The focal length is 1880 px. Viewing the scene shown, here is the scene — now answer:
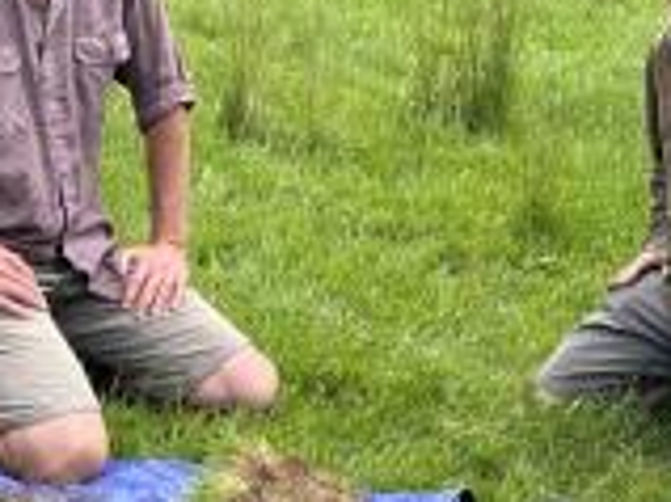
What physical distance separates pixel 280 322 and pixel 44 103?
1161 mm

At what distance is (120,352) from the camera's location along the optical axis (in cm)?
515

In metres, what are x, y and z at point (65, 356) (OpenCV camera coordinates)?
(-0.68, 0.27, 4.76)

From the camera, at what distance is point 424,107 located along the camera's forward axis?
8.44m

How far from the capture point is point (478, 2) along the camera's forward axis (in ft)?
31.7

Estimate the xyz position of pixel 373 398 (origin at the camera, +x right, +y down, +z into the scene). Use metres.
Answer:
(0.11, 0.42, 5.37)

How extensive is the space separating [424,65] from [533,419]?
12.0 ft

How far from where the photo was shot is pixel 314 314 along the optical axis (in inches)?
233

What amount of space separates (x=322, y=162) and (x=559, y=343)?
6.55ft

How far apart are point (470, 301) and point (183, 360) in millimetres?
1515

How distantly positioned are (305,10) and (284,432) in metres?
5.52

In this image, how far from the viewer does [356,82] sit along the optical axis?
8897mm

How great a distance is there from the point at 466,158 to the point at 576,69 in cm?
212

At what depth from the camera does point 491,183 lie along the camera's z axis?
755 cm

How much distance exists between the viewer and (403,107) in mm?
8440

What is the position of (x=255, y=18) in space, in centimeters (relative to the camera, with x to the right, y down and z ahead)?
(-38, -112, 907)

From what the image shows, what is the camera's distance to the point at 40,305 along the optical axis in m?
4.89

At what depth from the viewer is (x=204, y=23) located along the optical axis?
9.83 m
